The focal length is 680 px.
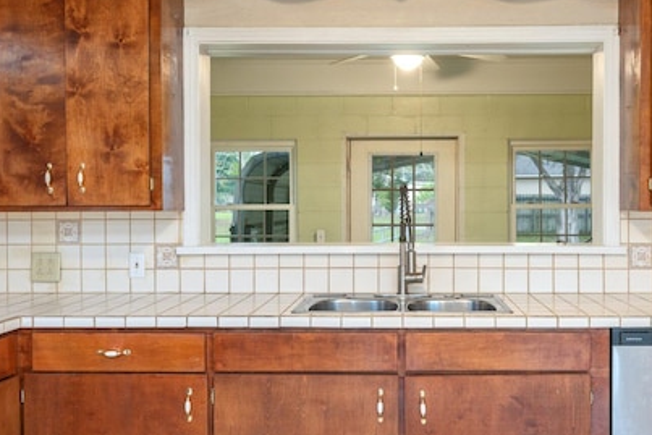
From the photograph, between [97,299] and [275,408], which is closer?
[275,408]

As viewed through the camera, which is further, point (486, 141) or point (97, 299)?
point (486, 141)

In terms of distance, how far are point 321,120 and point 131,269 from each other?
105 inches

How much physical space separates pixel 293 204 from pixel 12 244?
8.32ft

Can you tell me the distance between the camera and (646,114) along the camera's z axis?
233 centimetres

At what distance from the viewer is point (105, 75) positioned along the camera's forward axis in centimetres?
253

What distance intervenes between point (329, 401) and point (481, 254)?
2.98ft

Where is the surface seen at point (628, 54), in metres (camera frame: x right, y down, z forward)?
(1.14, -0.62, 2.47)

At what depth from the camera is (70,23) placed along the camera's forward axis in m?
2.54

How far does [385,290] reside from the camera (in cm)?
276

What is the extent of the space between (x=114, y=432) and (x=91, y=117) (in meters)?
1.10

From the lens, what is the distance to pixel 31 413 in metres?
2.33

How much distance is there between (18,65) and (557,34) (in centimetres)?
201

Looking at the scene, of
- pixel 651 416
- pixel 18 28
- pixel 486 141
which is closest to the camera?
pixel 651 416

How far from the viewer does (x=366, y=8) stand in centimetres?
271

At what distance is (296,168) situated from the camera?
5248mm

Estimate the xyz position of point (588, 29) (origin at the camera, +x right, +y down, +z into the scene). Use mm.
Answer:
(1035, -742, 2604)

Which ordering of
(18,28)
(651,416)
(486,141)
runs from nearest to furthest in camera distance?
(651,416)
(18,28)
(486,141)

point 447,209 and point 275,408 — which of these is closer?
point 275,408

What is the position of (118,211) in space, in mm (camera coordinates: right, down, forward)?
(-769, -24, 2651)

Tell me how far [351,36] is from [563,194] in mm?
2812

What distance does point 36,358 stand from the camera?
2.32 meters

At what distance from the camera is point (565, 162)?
4.97 meters
